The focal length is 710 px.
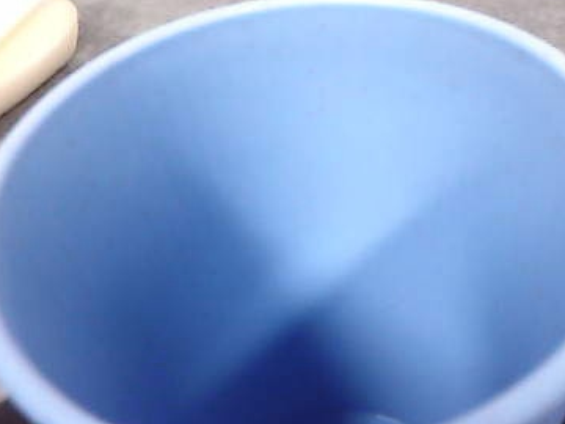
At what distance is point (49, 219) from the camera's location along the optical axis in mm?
93

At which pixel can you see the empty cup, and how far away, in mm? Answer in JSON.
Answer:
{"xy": [317, 261], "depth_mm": 135}

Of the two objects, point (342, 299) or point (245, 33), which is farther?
point (342, 299)

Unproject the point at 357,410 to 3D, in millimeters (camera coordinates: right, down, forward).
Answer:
(11, 30, 108)

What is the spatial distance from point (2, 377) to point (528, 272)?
70mm

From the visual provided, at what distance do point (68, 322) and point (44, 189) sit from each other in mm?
17

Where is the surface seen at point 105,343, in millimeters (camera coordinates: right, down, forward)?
(-25, 19, 103)

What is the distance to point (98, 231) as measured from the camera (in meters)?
0.103

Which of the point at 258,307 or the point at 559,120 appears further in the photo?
the point at 258,307

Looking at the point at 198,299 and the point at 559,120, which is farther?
the point at 198,299

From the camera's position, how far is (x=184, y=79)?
0.107 metres

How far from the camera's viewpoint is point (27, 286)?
0.282 ft

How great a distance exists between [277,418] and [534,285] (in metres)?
0.041

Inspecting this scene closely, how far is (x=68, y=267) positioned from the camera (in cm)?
9.6

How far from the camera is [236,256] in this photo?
0.128 m

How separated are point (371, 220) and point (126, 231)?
4.4 centimetres

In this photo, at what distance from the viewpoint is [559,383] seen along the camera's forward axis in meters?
0.060

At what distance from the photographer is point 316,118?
117mm
